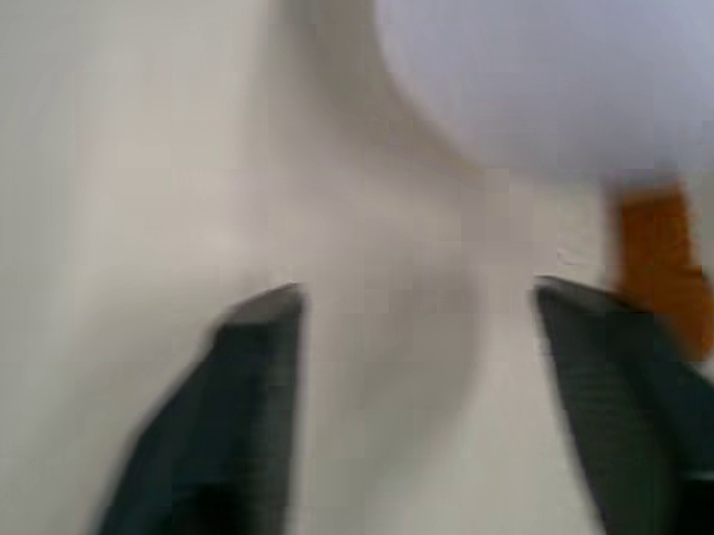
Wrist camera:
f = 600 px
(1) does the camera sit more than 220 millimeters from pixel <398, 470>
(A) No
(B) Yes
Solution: (A) No
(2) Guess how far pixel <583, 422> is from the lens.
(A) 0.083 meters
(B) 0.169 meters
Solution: (A) 0.083 meters
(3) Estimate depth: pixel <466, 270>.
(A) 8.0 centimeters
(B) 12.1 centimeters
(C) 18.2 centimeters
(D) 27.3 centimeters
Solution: (B) 12.1 centimeters
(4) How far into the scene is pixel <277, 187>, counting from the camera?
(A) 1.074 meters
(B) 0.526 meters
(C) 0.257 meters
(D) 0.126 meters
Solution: (D) 0.126 meters
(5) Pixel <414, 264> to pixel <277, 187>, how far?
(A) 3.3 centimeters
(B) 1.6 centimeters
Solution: (A) 3.3 centimeters
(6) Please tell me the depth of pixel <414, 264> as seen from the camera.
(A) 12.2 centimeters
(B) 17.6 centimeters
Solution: (A) 12.2 centimeters
